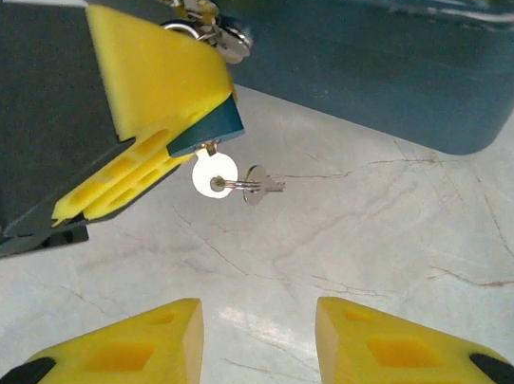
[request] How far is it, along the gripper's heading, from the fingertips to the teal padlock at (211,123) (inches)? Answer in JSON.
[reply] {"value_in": 1.4}
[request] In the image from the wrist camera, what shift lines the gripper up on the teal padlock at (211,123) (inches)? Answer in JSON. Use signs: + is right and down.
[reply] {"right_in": -0.5, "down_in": -1.5}
